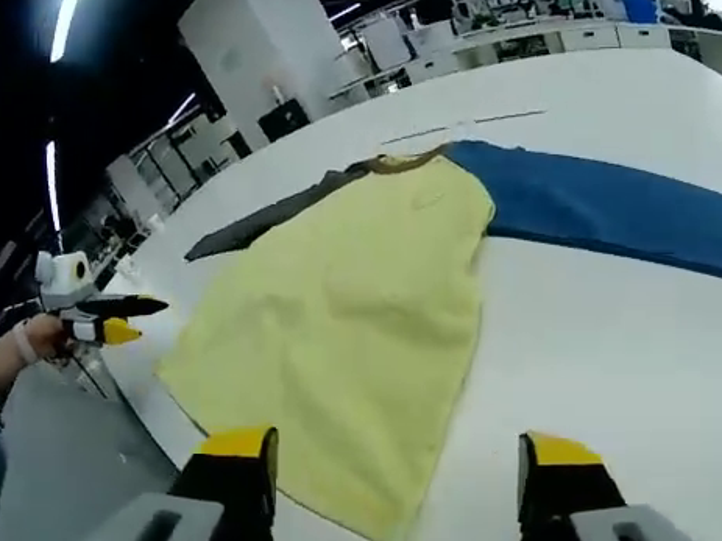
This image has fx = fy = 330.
(1) Is point <172, 343> nearer the camera than point <283, 153>, or is it the reverse? Answer in JSON.
Solution: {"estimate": "point <172, 343>"}
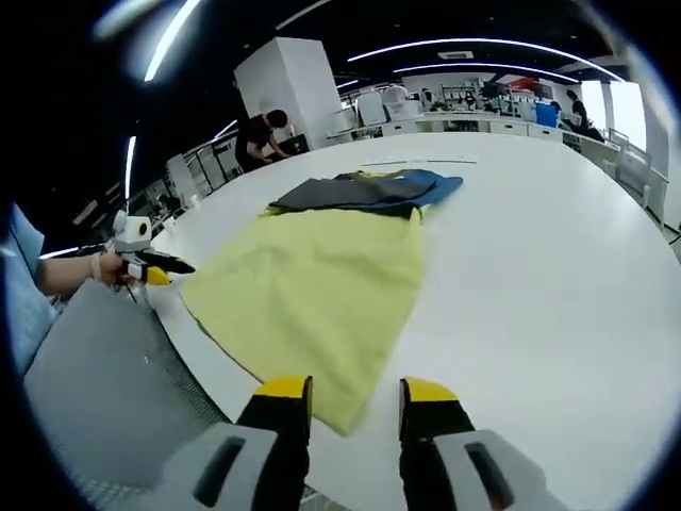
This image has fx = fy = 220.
(2) Is point <355, 152> nearer the camera than point <414, 217>, or is it the reverse? Answer in JSON.
Solution: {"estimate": "point <414, 217>"}
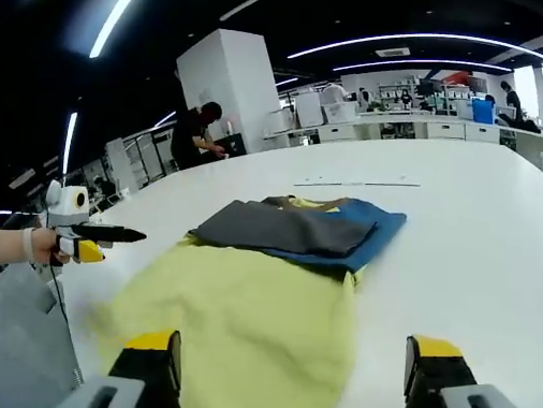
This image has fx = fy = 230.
(3) Is point <321, 187> nearer the camera than point <364, 334>, or is it the reverse? Answer in JSON.
Solution: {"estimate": "point <364, 334>"}
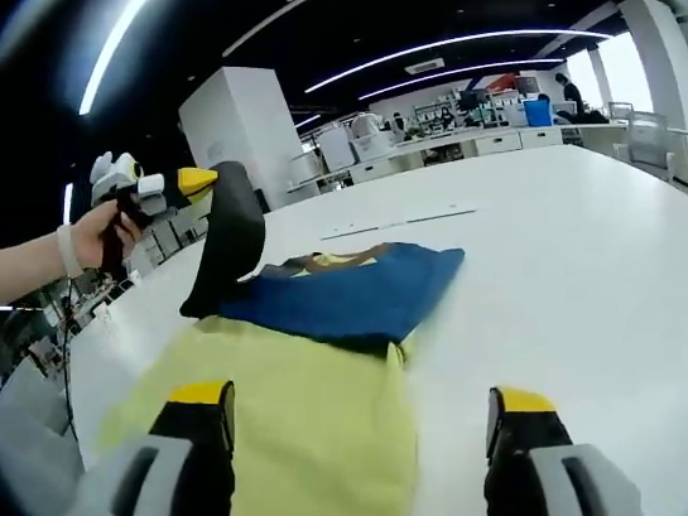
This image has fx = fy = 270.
(4) Is point <188, 416> nearer the camera than point <402, 348>, or is it the reverse? Answer in JSON.
Solution: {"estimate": "point <188, 416>"}
